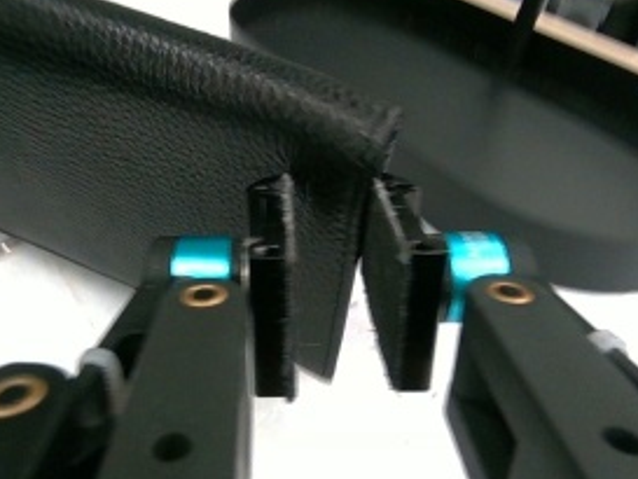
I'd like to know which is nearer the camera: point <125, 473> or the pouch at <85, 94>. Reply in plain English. In the depth comparison of point <125, 473> and the pouch at <85, 94>, the closer one is point <125, 473>.
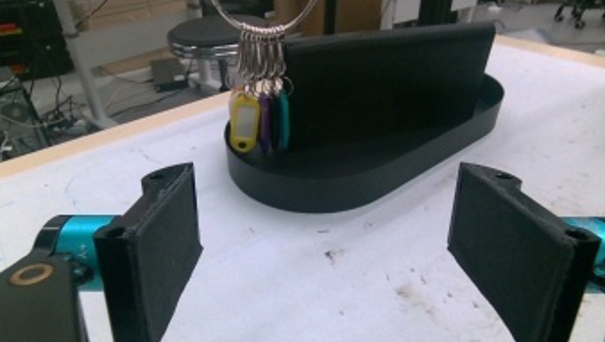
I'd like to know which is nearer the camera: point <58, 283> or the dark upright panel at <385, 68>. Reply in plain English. In the depth comparison of point <58, 283> and the dark upright panel at <385, 68>, the closer one is point <58, 283>.
